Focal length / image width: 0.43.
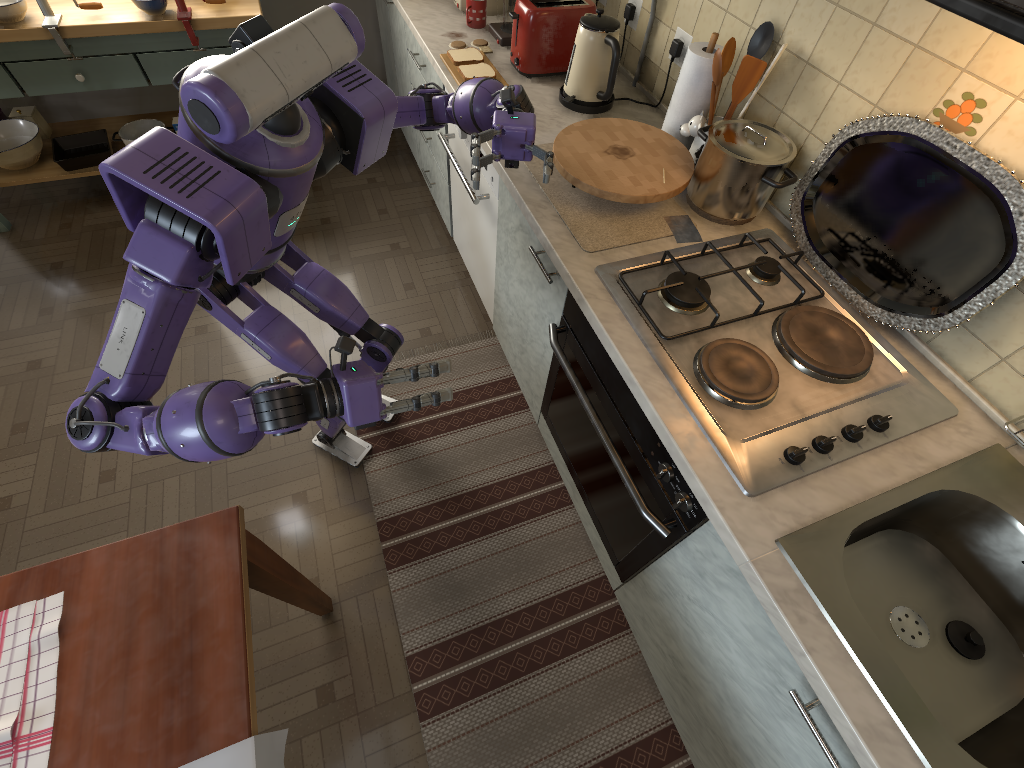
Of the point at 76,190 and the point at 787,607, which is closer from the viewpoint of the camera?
the point at 787,607

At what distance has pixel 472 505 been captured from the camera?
1613 mm

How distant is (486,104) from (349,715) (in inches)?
63.58

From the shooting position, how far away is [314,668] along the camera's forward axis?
1320mm

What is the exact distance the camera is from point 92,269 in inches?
83.80

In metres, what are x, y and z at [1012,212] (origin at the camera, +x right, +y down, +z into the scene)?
(0.852, -0.292, 0.783)

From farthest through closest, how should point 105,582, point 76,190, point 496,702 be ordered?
1. point 76,190
2. point 496,702
3. point 105,582

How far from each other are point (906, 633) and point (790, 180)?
940mm

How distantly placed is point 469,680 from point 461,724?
0.339 ft

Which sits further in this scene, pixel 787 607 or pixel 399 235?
pixel 399 235

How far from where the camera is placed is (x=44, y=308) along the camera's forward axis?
198.4 centimetres

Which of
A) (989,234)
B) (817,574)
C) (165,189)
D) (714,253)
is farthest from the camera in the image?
(714,253)

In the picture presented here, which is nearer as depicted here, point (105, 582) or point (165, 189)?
point (165, 189)

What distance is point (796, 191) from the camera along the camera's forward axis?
1112 mm

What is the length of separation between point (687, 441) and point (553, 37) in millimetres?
1413

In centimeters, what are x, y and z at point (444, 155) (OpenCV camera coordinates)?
(-28.4, -96.3, 193.8)

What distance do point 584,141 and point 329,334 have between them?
133.1cm

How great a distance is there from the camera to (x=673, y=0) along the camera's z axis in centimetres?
136.2

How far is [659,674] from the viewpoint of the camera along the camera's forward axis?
1.215 m

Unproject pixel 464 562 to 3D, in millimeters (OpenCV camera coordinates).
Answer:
(-155, 584, 1505)

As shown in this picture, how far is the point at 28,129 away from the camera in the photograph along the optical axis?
2196 mm

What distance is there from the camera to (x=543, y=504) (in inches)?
64.24

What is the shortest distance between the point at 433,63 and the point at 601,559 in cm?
178.7
